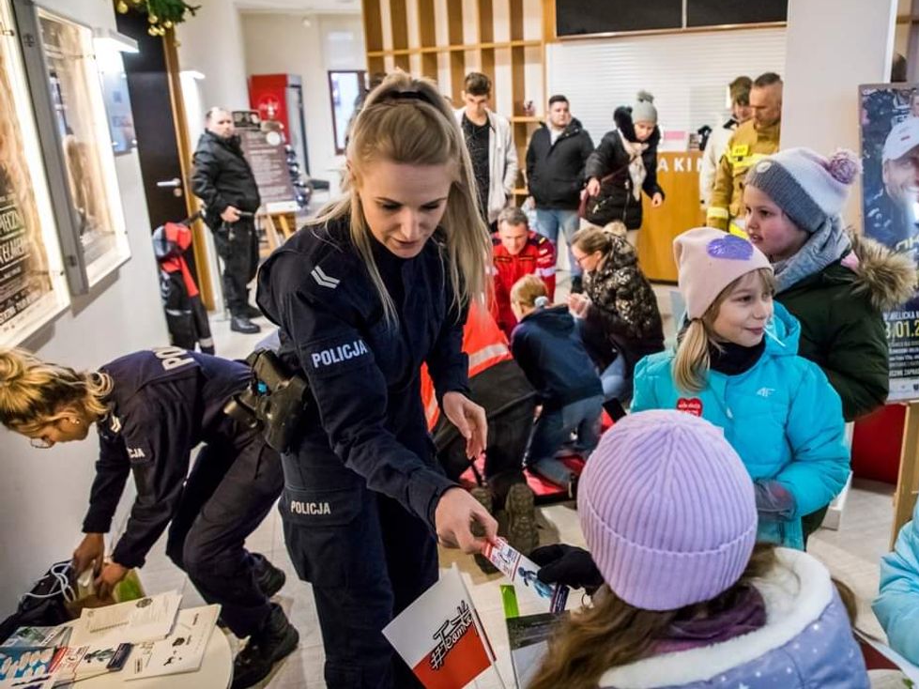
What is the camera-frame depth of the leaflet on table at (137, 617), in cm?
193.2
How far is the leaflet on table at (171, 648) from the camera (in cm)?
182.1
